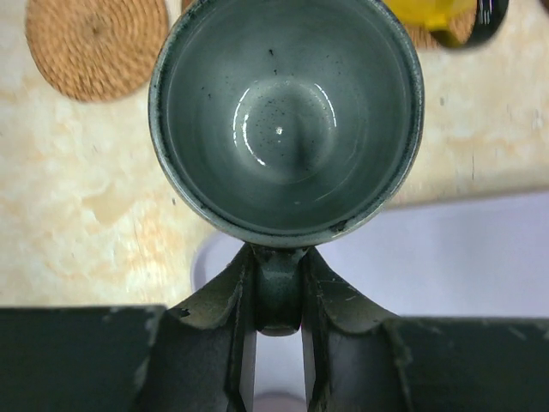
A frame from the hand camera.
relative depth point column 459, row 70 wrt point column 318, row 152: 12.4 centimeters
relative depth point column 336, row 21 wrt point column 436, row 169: -14.6 centimeters
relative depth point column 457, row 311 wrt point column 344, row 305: 16.7 centimeters
